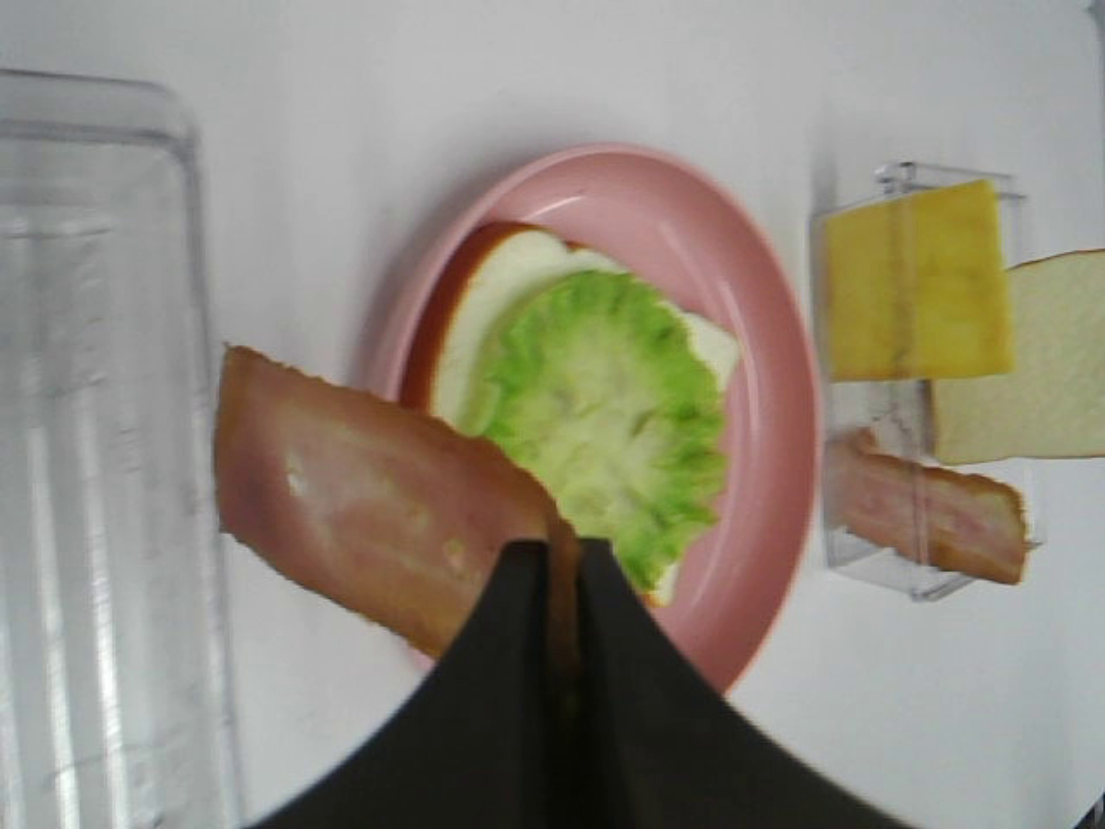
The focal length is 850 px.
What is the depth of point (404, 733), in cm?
7.3
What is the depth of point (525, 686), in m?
0.081
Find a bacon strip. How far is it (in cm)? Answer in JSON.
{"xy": [972, 531], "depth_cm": 35.8}
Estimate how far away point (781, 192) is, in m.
0.402
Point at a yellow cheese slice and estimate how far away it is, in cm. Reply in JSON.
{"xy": [915, 275], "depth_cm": 37.4}
